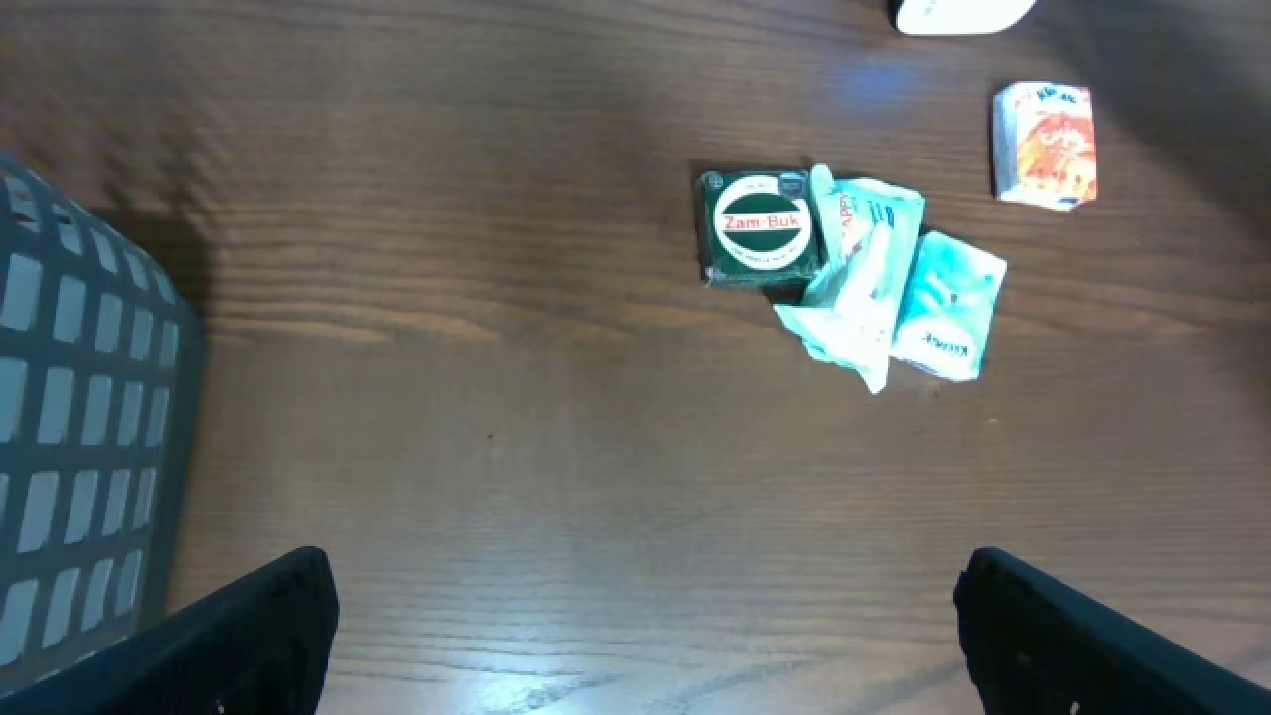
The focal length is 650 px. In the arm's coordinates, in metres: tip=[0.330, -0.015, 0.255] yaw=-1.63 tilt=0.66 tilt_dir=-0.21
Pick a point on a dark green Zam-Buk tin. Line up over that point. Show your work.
Dark green Zam-Buk tin: pixel (761, 247)
Spot straight below the gripper: (583, 512)
Error right in the image ≈ 0.095 m
Error up in the image ≈ 0.146 m
Image right, in the arm's axes = (cos(yaw), sin(yaw)) = (cos(-1.63), sin(-1.63)) = (-0.059, -0.998)
Image up, in the arm's axes = (-sin(yaw), cos(yaw)) = (0.998, -0.059)
Move = error right × image right + error up × image up = 0.095 × (-0.059, -0.998) + 0.146 × (0.998, -0.059) = (0.140, -0.103) m
New position = tip + move = (0.330, -0.015) + (0.140, -0.103) = (0.470, -0.118) m
Distance to move = √(0.140² + (-0.103)²) = 0.174 m
Lined up to begin with (within 0.02 m)? 0.174 ≥ 0.02, so no
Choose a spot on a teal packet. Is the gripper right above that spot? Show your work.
Teal packet: pixel (956, 285)
Spot straight below the gripper: (583, 512)
Error right in the image ≈ 0.206 m
Error up in the image ≈ 0.127 m
Image right, in the arm's axes = (cos(yaw), sin(yaw)) = (cos(-1.63), sin(-1.63)) = (-0.059, -0.998)
Image up, in the arm's axes = (-sin(yaw), cos(yaw)) = (0.998, -0.059)
Move = error right × image right + error up × image up = 0.206 × (-0.059, -0.998) + 0.127 × (0.998, -0.059) = (0.115, -0.213) m
New position = tip + move = (0.330, -0.015) + (0.115, -0.213) = (0.445, -0.228) m
Distance to move = √(0.115² + (-0.213)²) = 0.242 m
Lined up (within 0.02 m)? 0.242 ≥ 0.02, so no
